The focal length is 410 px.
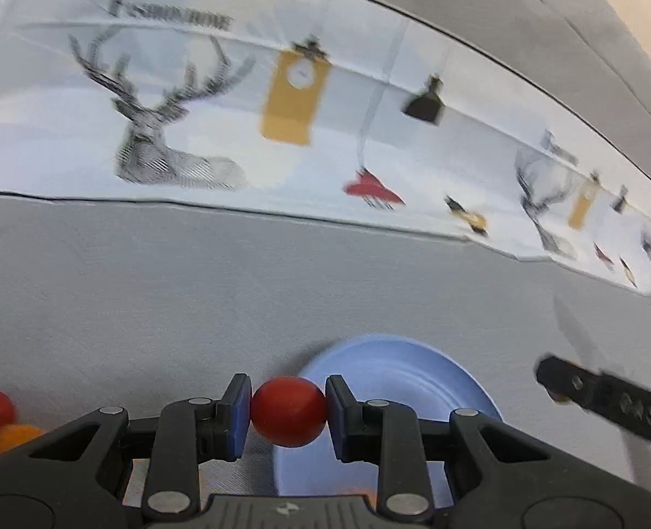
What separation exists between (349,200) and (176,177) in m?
0.182

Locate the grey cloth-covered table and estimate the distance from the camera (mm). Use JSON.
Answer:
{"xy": [138, 293], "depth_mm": 259}

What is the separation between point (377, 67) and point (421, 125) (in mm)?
103

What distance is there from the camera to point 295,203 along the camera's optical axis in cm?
39.2

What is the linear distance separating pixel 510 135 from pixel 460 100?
11.4 centimetres

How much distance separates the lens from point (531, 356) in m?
0.400

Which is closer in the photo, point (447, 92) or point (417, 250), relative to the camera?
point (417, 250)

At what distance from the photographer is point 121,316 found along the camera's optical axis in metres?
0.242

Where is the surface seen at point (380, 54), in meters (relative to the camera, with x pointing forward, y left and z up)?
(0.430, -0.069, 0.247)

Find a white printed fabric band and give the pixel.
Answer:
(193, 102)

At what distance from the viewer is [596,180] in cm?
67.9

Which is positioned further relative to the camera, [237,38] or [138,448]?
[237,38]

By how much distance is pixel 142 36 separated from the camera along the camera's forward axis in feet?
1.094

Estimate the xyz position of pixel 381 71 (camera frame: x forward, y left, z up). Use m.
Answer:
(0.444, -0.071, 0.231)

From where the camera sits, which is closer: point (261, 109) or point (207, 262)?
point (207, 262)

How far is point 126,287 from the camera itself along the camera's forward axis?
25.8 cm

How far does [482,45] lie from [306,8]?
0.786ft

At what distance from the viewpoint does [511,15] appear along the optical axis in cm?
43.1

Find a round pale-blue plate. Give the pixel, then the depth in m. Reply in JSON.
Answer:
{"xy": [411, 374], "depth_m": 0.303}

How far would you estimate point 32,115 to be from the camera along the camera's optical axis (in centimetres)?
30.7
